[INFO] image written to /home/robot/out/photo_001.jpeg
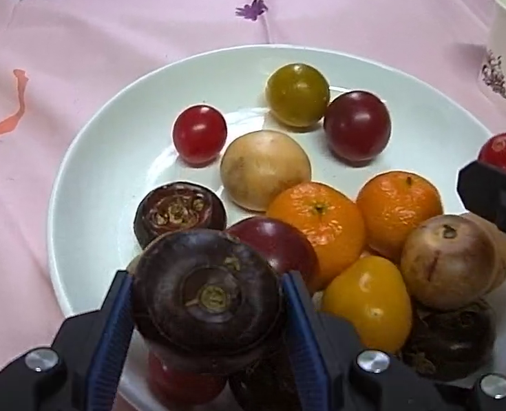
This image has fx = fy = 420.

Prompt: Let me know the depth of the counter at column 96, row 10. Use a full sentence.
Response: The counter at column 96, row 10 sits 13.1 inches from the camera.

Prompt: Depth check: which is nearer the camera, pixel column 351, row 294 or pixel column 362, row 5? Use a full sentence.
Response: Pixel column 351, row 294 and pixel column 362, row 5 differ in depth, and the closer of them is pixel column 351, row 294.

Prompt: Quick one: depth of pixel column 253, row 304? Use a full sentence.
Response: Pixel column 253, row 304 lies at roughly 4.2 inches from the camera.

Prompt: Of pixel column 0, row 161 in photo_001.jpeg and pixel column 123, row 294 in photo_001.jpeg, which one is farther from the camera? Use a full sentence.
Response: In terms of distance to the camera, between pixel column 123, row 294 in photo_001.jpeg and pixel column 0, row 161 in photo_001.jpeg the larger belongs to pixel column 0, row 161 in photo_001.jpeg.

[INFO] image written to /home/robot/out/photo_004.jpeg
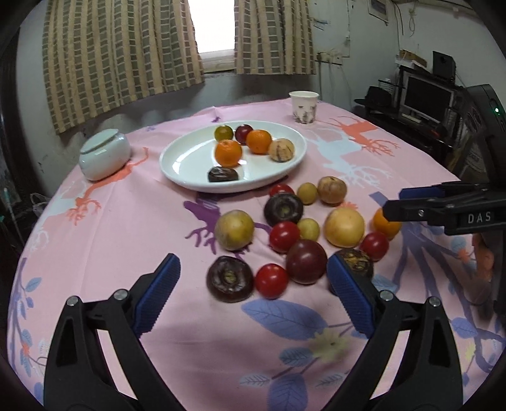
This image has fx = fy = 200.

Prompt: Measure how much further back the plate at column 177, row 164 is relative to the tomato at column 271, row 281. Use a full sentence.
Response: Relative to the tomato at column 271, row 281, the plate at column 177, row 164 is further back by 7.1 inches.

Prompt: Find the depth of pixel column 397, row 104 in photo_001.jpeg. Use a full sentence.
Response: The z-distance from the camera to pixel column 397, row 104 in photo_001.jpeg is 10.5 inches.

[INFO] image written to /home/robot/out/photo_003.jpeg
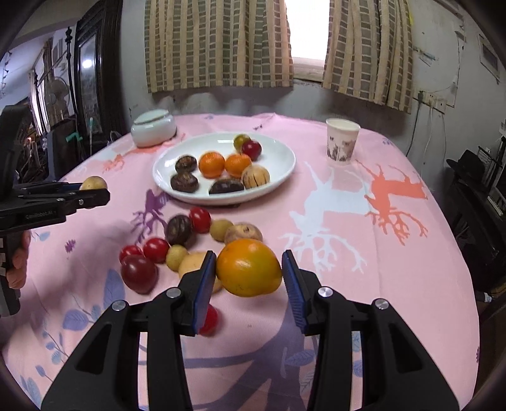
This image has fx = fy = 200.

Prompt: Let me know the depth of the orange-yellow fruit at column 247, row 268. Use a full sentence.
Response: The range from the camera to the orange-yellow fruit at column 247, row 268 is 4.2 inches.

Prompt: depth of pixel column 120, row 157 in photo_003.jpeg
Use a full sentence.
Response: Pixel column 120, row 157 in photo_003.jpeg lies at roughly 17.0 inches from the camera.

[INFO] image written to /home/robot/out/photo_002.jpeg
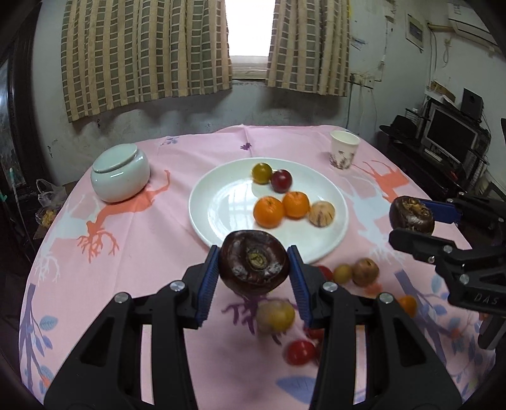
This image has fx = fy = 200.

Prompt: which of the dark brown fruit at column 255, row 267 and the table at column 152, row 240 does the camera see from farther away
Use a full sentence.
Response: Of the dark brown fruit at column 255, row 267 and the table at column 152, row 240, the one sitting further away is the table.

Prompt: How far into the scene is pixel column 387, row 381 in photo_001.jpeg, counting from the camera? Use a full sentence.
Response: Along the camera's viewing axis, pixel column 387, row 381 in photo_001.jpeg is 3.0 inches out.

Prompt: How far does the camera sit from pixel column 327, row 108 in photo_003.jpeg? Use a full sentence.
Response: Seen from the camera, pixel column 327, row 108 in photo_003.jpeg lies at a depth of 34.4 inches.

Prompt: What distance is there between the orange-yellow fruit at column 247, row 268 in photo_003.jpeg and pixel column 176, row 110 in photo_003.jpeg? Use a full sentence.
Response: distance from the orange-yellow fruit at column 247, row 268 in photo_003.jpeg to pixel column 176, row 110 in photo_003.jpeg is roughly 51.9 inches

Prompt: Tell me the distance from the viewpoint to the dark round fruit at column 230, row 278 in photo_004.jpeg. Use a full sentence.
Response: Along the camera's viewing axis, the dark round fruit at column 230, row 278 in photo_004.jpeg is 6.0 inches out.

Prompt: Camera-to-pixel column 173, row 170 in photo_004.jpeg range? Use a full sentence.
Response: The distance from the camera to pixel column 173, row 170 in photo_004.jpeg comes out to 11.9 inches.

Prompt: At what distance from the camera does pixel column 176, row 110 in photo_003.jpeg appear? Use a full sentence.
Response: From where the picture was taken, pixel column 176, row 110 in photo_003.jpeg is about 44.3 inches away.

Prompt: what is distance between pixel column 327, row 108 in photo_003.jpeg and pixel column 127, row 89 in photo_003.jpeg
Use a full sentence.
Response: In the real scene, pixel column 327, row 108 in photo_003.jpeg and pixel column 127, row 89 in photo_003.jpeg are separated by 56.8 inches, point to point.

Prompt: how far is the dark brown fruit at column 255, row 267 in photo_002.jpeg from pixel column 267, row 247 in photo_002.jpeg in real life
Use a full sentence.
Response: The distance from pixel column 267, row 247 in photo_002.jpeg to the dark brown fruit at column 255, row 267 in photo_002.jpeg is 0.5 inches.

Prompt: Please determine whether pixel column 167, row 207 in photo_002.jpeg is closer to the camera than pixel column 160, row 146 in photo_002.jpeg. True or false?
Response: true

